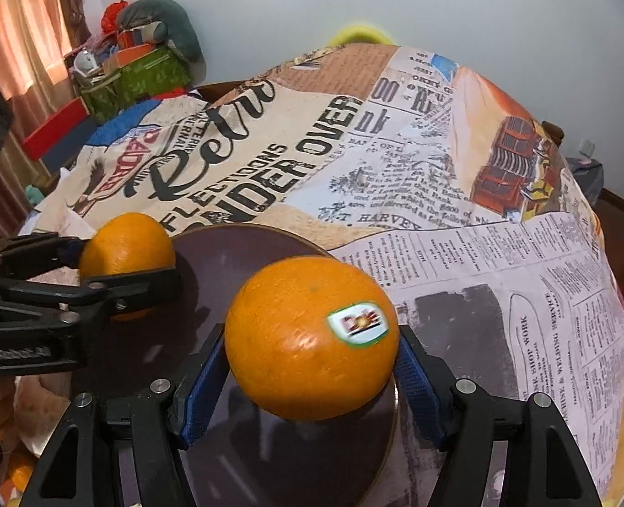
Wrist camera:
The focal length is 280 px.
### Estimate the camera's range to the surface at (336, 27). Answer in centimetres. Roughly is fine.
96 centimetres, roughly.

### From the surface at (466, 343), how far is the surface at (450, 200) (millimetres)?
It comes to 124 millimetres.

